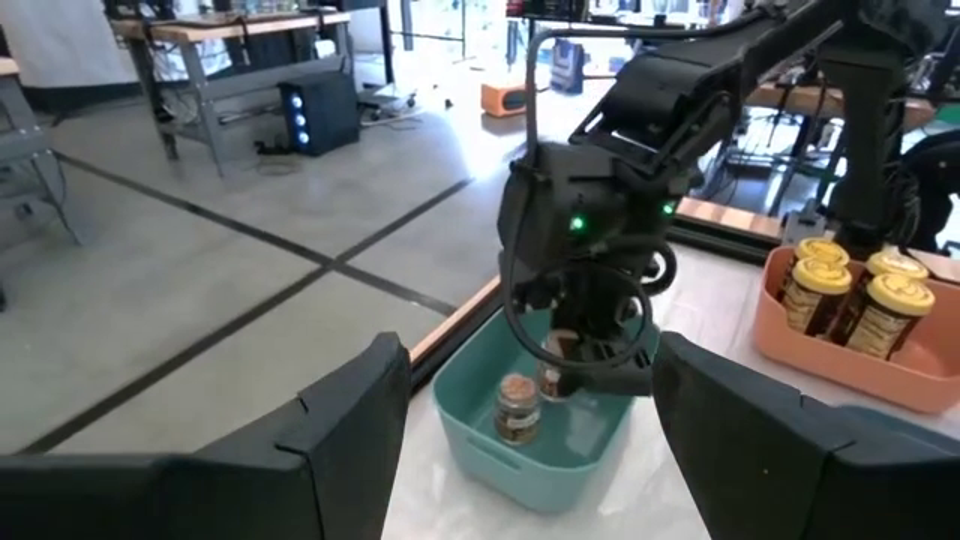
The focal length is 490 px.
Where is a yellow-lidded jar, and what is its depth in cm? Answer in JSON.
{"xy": [818, 285], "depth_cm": 47.3}
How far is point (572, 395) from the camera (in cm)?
47.9
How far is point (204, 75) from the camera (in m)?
2.936
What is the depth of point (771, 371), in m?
0.518
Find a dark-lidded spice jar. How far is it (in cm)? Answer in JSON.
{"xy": [518, 402], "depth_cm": 40.4}
